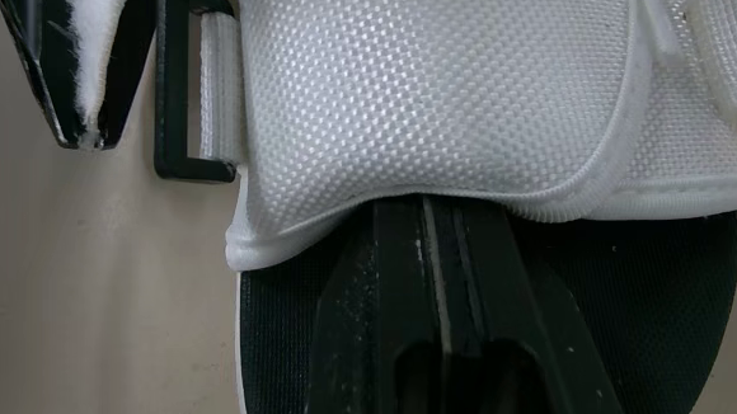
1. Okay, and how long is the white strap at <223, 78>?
The maximum extent of the white strap at <223, 78> is roughly 25mm.
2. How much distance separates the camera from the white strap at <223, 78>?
Looking through the camera, the white strap at <223, 78> is about 86mm away.
